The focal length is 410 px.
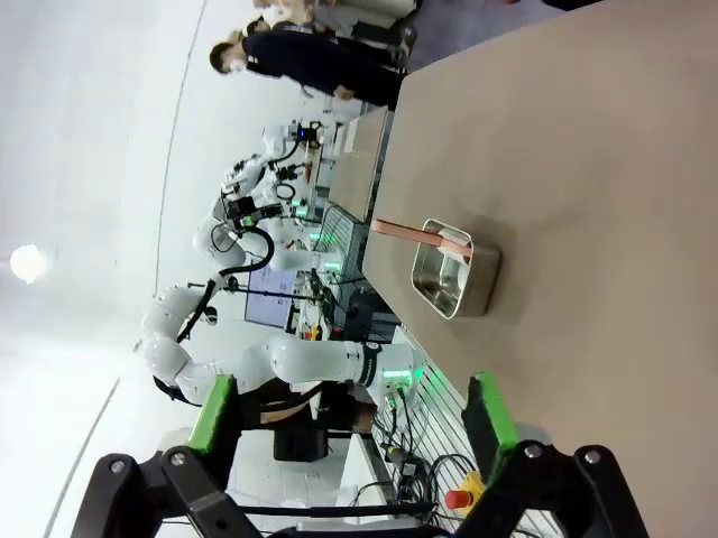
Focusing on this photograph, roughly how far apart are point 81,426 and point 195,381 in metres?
2.812

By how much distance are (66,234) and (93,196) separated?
0.600m

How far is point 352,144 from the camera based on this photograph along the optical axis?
2.303 m

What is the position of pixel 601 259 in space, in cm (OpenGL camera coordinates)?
(25.7, 2.0, -37.9)

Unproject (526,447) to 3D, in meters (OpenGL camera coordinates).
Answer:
(0.043, -0.044, -0.092)

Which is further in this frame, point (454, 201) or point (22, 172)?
point (22, 172)

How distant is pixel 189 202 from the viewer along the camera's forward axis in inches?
162.76

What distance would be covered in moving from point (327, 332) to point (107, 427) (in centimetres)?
230.4

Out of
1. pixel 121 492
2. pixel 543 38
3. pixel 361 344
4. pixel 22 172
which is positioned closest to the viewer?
pixel 121 492

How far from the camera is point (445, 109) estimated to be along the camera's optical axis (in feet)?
2.599

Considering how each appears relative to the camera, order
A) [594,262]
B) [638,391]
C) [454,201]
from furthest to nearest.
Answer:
[454,201] → [594,262] → [638,391]

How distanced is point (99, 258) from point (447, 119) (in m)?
4.588

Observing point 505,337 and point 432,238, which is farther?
point 432,238

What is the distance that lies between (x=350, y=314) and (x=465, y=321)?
5.478 feet

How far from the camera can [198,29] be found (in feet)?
11.309

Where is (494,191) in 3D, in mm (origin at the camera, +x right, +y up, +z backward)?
(208, 135, -599)

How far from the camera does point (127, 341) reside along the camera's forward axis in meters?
4.443

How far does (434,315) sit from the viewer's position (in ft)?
2.425

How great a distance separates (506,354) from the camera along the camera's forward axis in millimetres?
518

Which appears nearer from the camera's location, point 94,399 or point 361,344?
point 361,344

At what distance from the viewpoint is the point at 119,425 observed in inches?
116.19

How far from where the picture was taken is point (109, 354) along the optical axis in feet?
13.266

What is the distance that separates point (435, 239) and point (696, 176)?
0.385 metres
